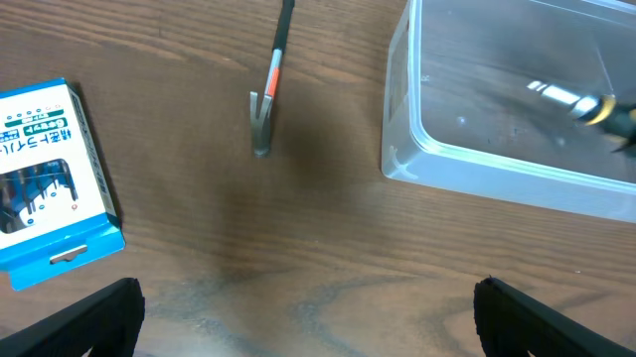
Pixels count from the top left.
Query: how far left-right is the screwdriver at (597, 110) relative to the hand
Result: Right by 22.7cm.
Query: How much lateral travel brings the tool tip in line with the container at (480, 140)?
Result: Right by 16.7cm.
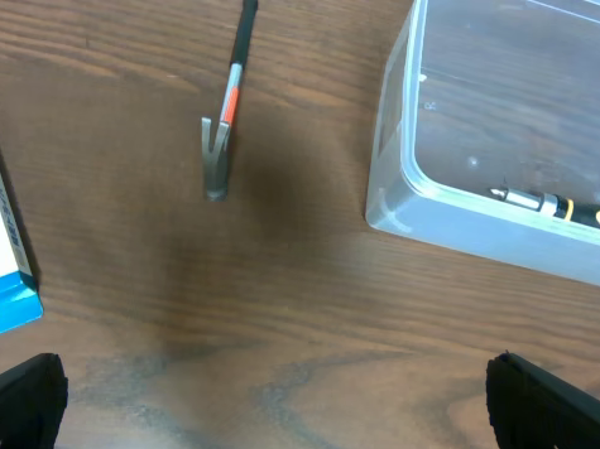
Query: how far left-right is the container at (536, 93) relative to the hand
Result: Right by 22.5cm.
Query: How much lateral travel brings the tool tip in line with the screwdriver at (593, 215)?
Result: Right by 23.3cm.
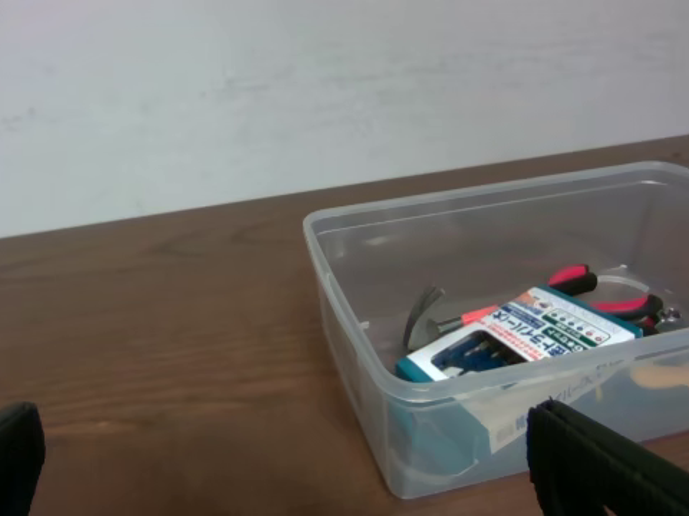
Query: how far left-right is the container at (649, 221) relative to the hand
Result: Right by 28.9cm.
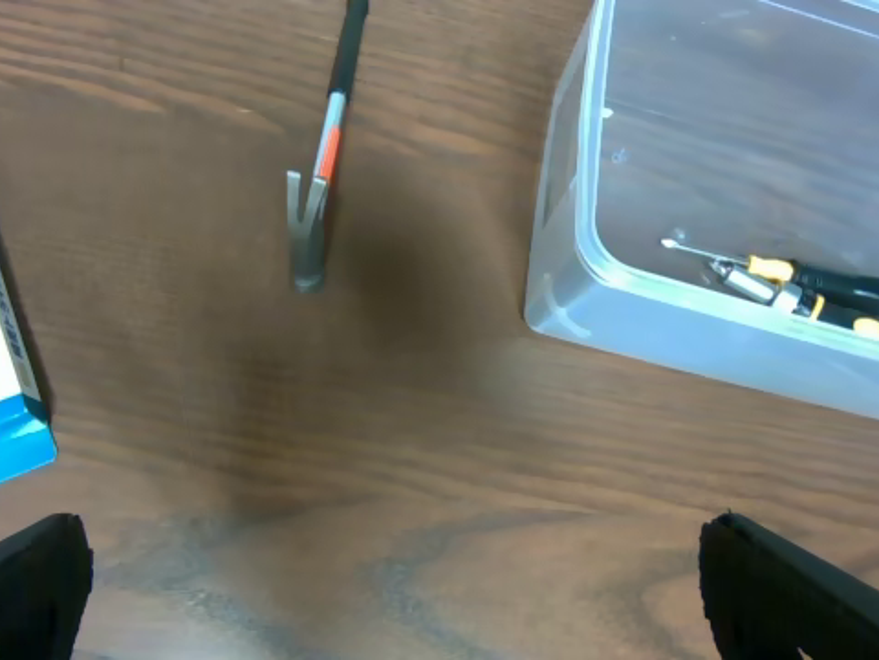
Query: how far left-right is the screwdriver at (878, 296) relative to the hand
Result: Right by 25.5cm.
